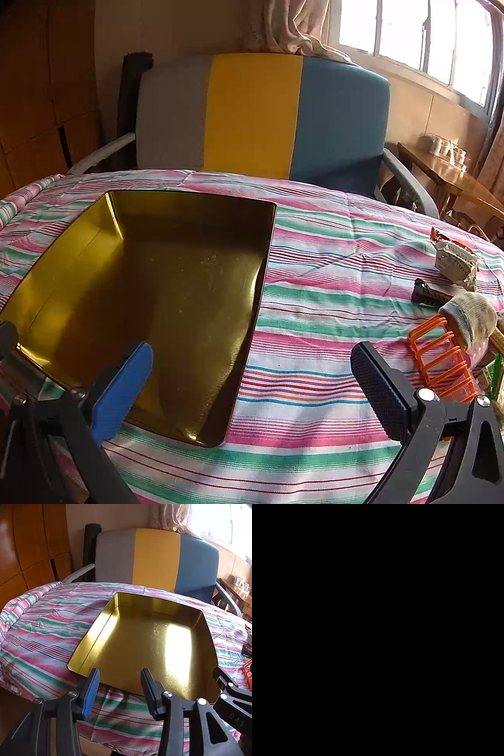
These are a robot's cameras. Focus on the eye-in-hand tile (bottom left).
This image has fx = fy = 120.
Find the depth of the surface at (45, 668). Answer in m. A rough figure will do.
Close to 0.22 metres.
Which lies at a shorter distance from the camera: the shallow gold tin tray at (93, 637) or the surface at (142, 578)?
the shallow gold tin tray at (93, 637)
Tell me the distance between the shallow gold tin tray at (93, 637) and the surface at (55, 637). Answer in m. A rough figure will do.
Roughly 0.13 metres in a straight line.
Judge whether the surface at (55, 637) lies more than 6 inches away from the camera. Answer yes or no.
Yes
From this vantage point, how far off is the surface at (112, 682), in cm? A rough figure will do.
The surface at (112, 682) sits about 21 centimetres away.
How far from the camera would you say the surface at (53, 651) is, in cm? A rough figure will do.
About 25 centimetres.
